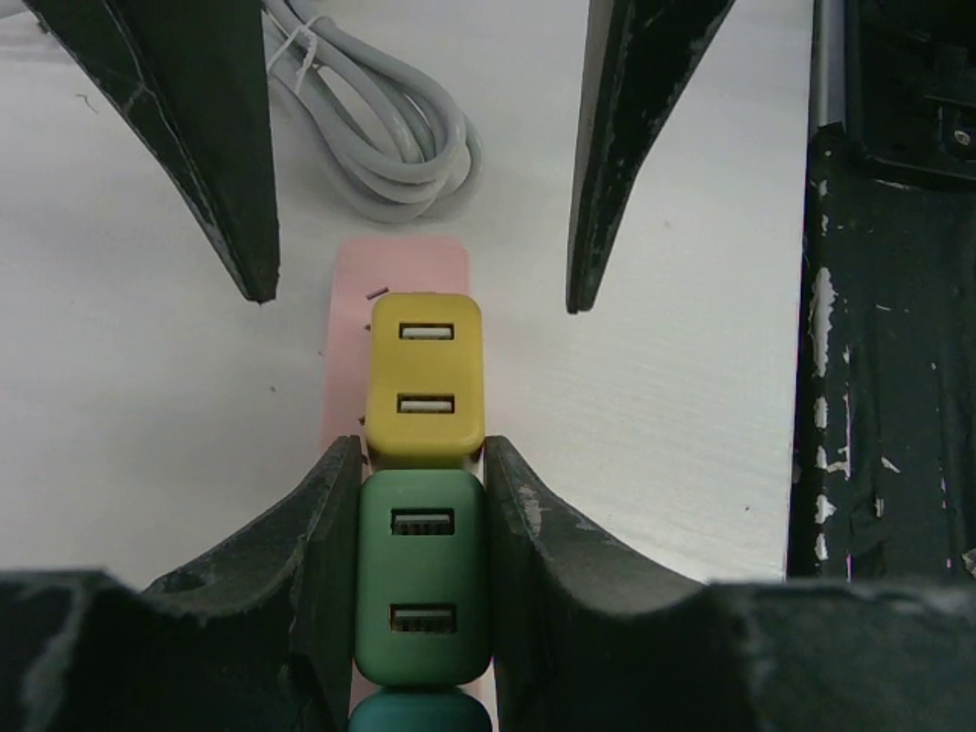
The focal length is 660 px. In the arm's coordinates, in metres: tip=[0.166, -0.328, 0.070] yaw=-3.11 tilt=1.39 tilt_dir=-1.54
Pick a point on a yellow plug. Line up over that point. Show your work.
Yellow plug: pixel (426, 418)
Where the gripper would land: (425, 450)
Error right in the picture ≈ 0.001 m
Error up in the picture ≈ 0.002 m
Picture right, in the arm's axes = (cos(yaw), sin(yaw)) = (cos(-3.11), sin(-3.11)) = (-1.000, -0.032)
Picture up, in the arm's axes = (-sin(yaw), cos(yaw)) = (0.032, -1.000)
Move = error right · picture right + error up · picture up = 0.001 · (-1.000, -0.032) + 0.002 · (0.032, -1.000) = (-0.001, -0.002) m
New position = tip + move = (0.166, -0.328) + (-0.001, -0.002) = (0.165, -0.330) m
Distance to move = √((-0.001)² + (-0.002)²) = 0.002 m
Lined up before the move (within 0.02 m)? 0.002 < 0.02, so yes
